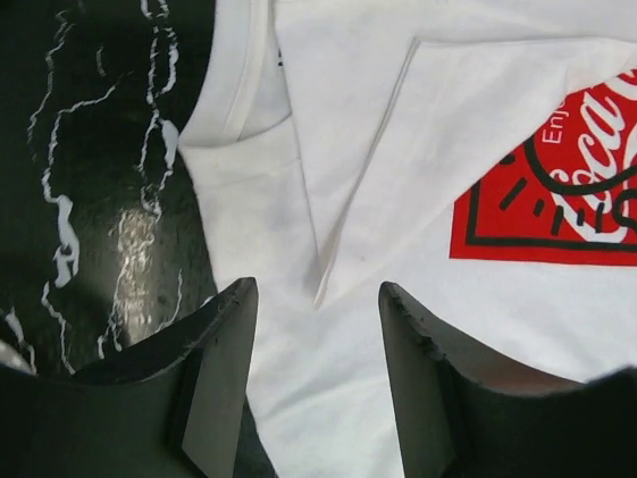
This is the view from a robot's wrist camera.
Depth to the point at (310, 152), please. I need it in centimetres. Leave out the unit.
27.0
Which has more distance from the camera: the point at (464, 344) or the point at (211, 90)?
point at (211, 90)
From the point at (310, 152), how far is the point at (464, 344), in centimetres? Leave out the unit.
19.7
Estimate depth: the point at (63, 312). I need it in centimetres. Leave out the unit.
26.1
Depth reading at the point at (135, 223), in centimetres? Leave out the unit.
26.1
